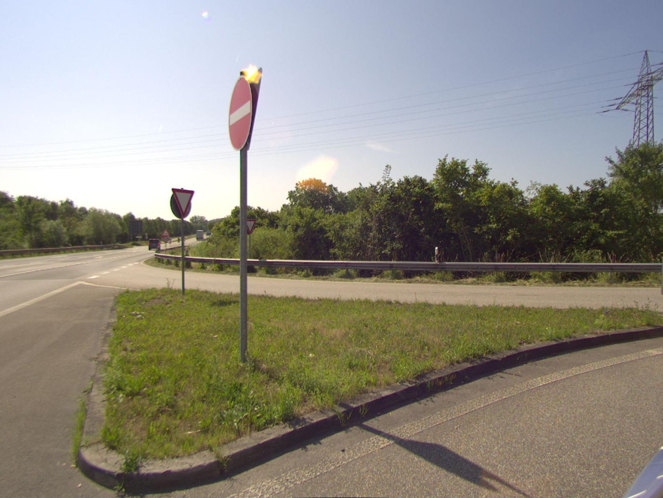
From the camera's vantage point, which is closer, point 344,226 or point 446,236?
point 446,236

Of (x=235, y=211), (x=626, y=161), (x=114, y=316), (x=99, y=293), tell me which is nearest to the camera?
(x=114, y=316)

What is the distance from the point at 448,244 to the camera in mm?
24138

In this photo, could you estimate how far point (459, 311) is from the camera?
27.3 ft

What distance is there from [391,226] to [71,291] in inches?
584

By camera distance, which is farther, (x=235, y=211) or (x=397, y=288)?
(x=235, y=211)

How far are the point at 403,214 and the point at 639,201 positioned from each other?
1478 cm

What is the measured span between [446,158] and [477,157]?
1923 mm

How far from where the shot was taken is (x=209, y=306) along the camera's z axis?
9042mm

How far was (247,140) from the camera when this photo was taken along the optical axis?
444 centimetres

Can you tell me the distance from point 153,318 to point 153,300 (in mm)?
2849

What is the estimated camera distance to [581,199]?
75.3 feet

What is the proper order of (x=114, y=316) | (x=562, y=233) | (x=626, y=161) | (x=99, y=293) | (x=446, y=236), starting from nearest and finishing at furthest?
1. (x=114, y=316)
2. (x=99, y=293)
3. (x=562, y=233)
4. (x=446, y=236)
5. (x=626, y=161)

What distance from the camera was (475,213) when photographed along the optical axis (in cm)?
2396

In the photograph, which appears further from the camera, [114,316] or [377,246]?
[377,246]

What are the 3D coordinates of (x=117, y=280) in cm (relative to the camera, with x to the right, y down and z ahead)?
(-853, 120, 1670)

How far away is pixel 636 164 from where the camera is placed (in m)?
25.0

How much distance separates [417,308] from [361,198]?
16213 millimetres

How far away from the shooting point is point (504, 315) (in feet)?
25.8

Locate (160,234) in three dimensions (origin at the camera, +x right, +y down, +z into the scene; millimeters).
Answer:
(-16786, -1379, 41012)

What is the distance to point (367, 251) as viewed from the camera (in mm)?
24849

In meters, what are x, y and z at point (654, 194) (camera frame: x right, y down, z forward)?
(20.59, -3.34, 25.54)

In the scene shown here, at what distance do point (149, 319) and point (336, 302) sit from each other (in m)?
3.96
